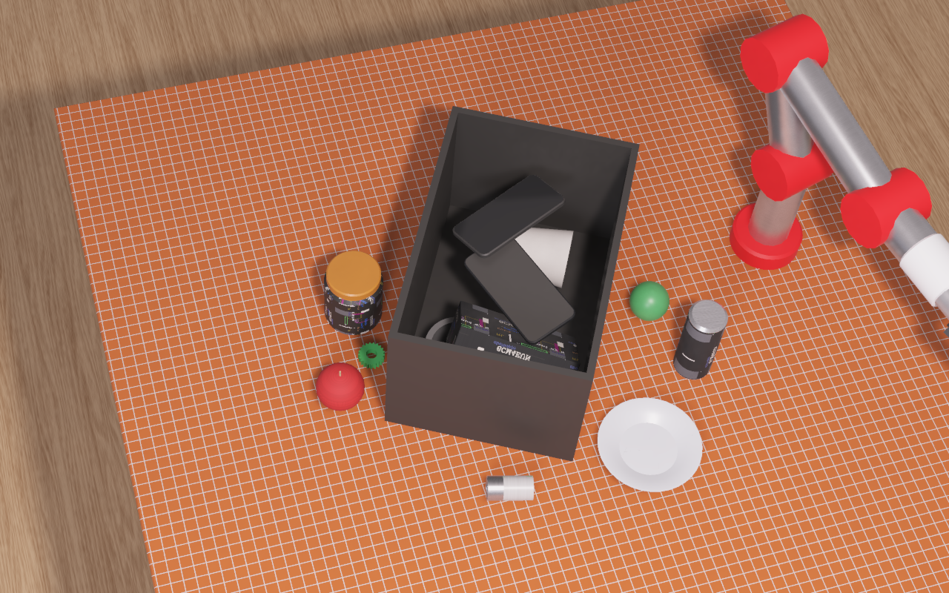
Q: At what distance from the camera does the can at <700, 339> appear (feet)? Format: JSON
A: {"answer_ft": 7.3}
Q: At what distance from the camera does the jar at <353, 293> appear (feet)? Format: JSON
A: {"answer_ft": 7.3}
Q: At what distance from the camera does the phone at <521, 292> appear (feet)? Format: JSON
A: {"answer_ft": 7.2}
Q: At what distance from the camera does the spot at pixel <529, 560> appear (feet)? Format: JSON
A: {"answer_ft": 7.1}
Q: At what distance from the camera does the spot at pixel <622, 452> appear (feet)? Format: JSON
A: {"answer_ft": 7.4}
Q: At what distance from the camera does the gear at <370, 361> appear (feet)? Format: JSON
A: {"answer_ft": 7.5}
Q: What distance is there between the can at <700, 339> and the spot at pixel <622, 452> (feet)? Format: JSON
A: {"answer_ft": 0.6}
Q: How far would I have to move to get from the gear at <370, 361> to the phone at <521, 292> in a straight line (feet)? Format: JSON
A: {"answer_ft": 0.8}
